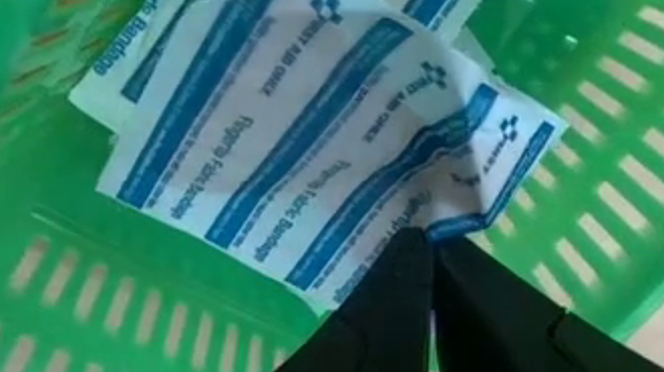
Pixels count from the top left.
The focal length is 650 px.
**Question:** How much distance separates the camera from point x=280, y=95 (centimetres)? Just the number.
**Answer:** 11.1

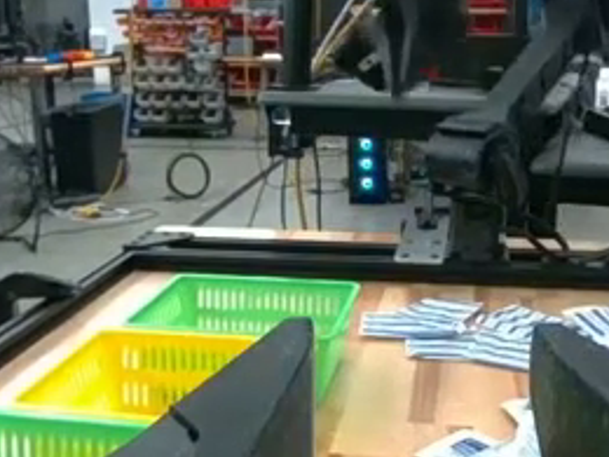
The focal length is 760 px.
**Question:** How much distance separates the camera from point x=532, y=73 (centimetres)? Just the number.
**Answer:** 76.1

